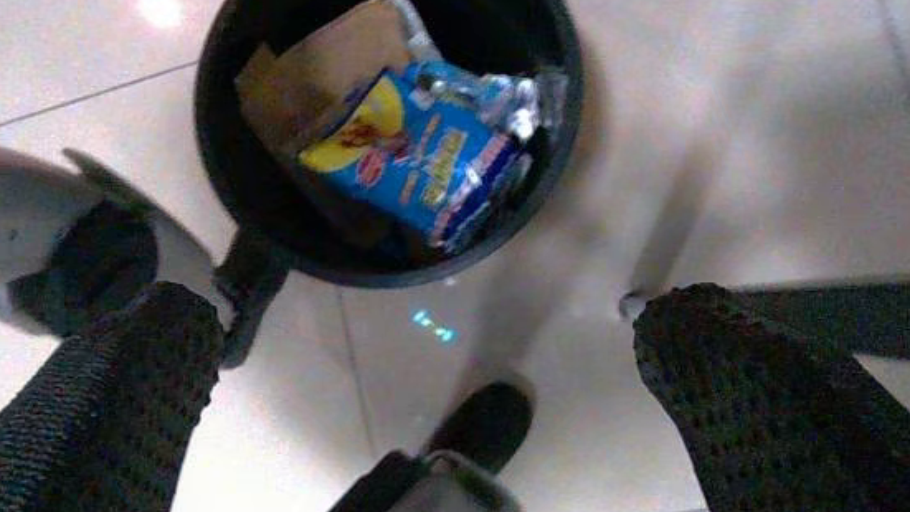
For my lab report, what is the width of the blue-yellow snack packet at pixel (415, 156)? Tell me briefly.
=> The width of the blue-yellow snack packet at pixel (415, 156) is 13.7 centimeters.
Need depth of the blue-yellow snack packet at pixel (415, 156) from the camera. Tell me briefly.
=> Looking through the camera, the blue-yellow snack packet at pixel (415, 156) is about 51.2 centimeters away.
